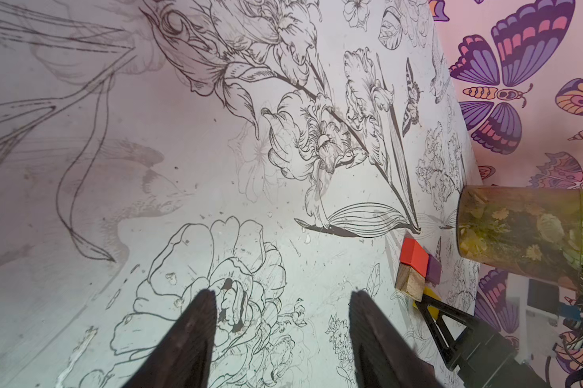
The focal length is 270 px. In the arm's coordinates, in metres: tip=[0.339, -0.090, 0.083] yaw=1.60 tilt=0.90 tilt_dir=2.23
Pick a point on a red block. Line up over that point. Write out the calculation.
Red block: pixel (415, 257)
Going straight down, the gripper lands at: (190, 254)
Gap right in the picture ≈ 0.292 m
Gap up in the picture ≈ -0.070 m
Picture right, in the arm's axes = (cos(yaw), sin(yaw)) = (cos(1.60), sin(1.60)) = (-0.029, 1.000)
Picture up, in the arm's axes = (-sin(yaw), cos(yaw)) = (-1.000, -0.029)
Move = gap right × picture right + gap up × picture up = 0.292 × (-0.029, 1.000) + (-0.070) × (-1.000, -0.029) = (0.062, 0.294) m
Target = tip + move = (0.339, -0.090) + (0.062, 0.294) = (0.401, 0.204) m
Length of the move = √(0.062² + 0.294²) = 0.300 m
Lined up to begin with (within 0.02 m)? 0.300 ≥ 0.02, so no
